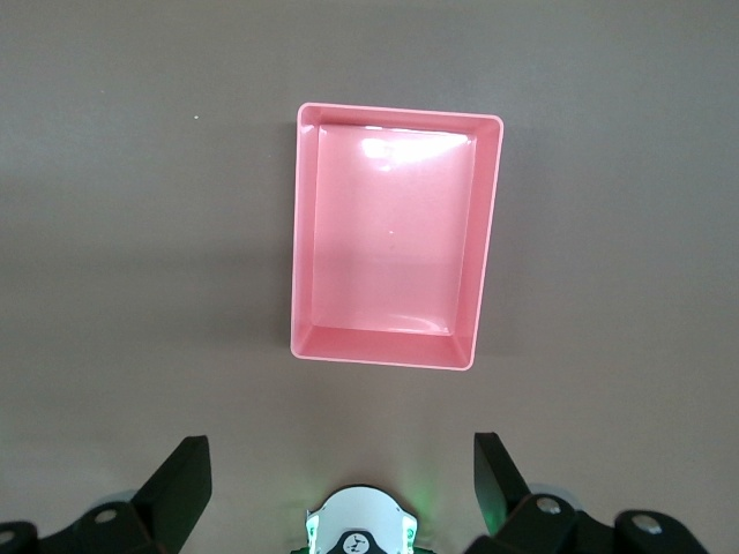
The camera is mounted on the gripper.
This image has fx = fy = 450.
**Please tell me the depth of the pink bin as seen from the camera. Use a full sentence.**
The pink bin lies at roughly 24 inches from the camera.

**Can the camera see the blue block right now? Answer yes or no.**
No.

**Checking: how far is the spot at pixel [584, 114] from my camera right now? Use a full sentence.**
The distance from the camera to the spot at pixel [584, 114] comes out to 24 inches.

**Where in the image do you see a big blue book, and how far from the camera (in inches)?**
I can't answer that: there isn't a big blue book in the photo.

